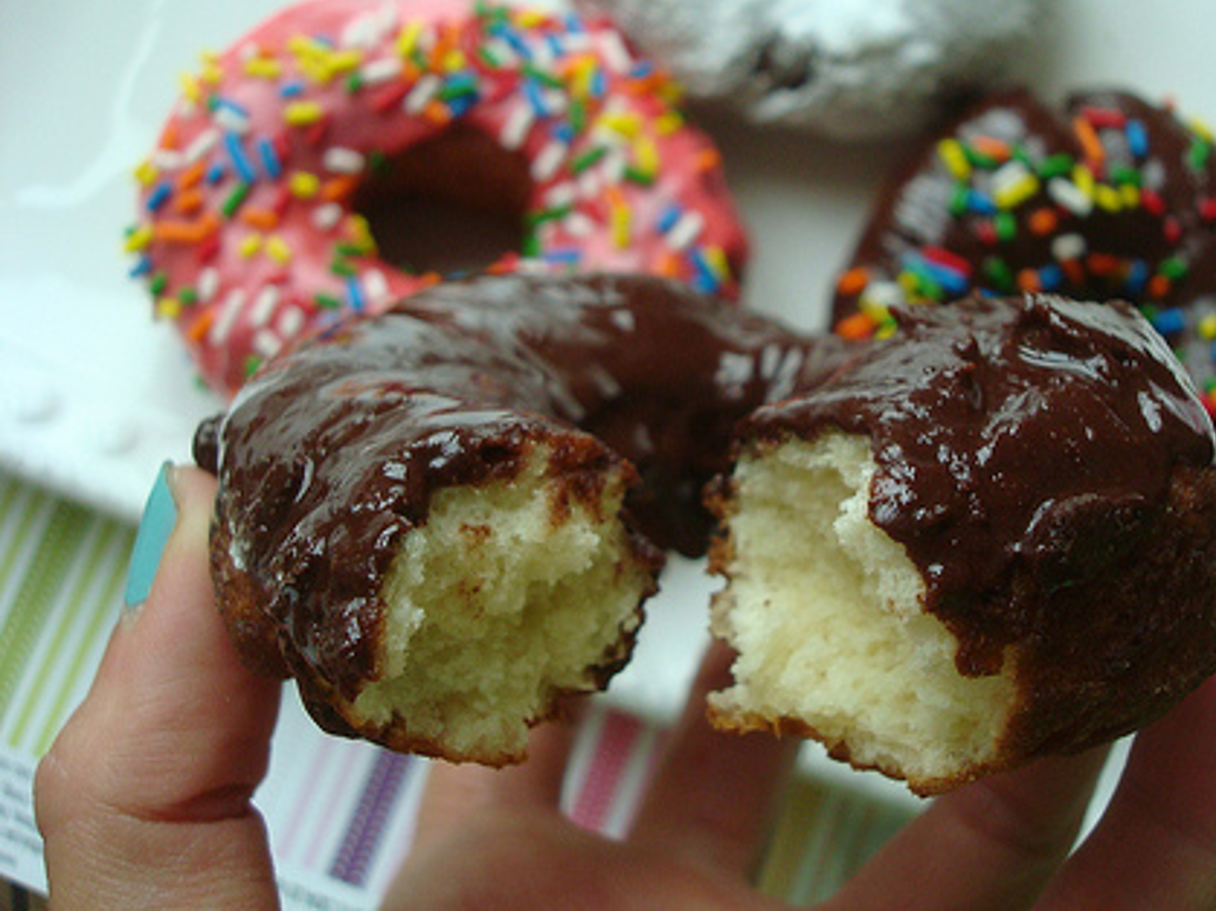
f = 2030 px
> Which one's nearer, the pink frosted donut near (407, 149) or the donut near (814, 483)? Use a full sentence.
Checking the pink frosted donut near (407, 149) against the donut near (814, 483), the one with less depth is the donut.
> I'd like to know the distance between the pink frosted donut near (407, 149) and the donut near (814, 483). Use a full sentence.
Measured in 3D, the distance from the pink frosted donut near (407, 149) to the donut near (814, 483) is 10.7 cm.
> The spot at pixel (1194, 184) — depth? Use a full sentence.
The camera sees the spot at pixel (1194, 184) at a depth of 25.4 cm.
> Which lies at a shorter distance from the camera: the spot at pixel (1139, 535) or the spot at pixel (390, 97)? Use a full sentence.
Between the spot at pixel (1139, 535) and the spot at pixel (390, 97), the one that comes first in depth is the spot at pixel (1139, 535).
> How far off is the spot at pixel (741, 749) from whoever took this picture? Use a full sentence.
The photo places the spot at pixel (741, 749) at a depth of 22.6 cm.
> Distance between the spot at pixel (1139, 535) and the spot at pixel (1194, 184) please
Use a full sentence.
distance from the spot at pixel (1139, 535) to the spot at pixel (1194, 184) is roughly 10.6 cm
